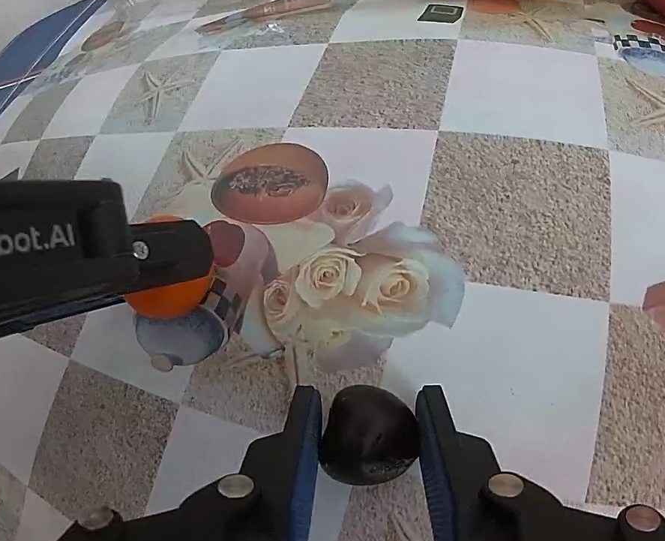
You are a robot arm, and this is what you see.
### Distance of the dark plum at pixel (368, 435) from the lens? Give it in mm.
Approximately 108 millimetres.

### Let me know the depth of the surface at (265, 376). Give it in mm.
Approximately 146 millimetres.

### Compare the surface at (317, 455) with the surface at (259, 22): which one is closer to the camera?
The surface at (317, 455).

### So is the surface at (629, 212) further from the camera than 230 millimetres, would you say?
No.

### How far does the surface at (299, 52) lie from the point of view of this shot? Give it in mm.
Approximately 221 millimetres.

### The surface at (182, 308) or the surface at (61, 93), farther from camera?
The surface at (61, 93).

### Please compute the straight-line distance between the surface at (299, 52) and the dark plum at pixel (368, 435). Give it in mm.
Approximately 193 millimetres.

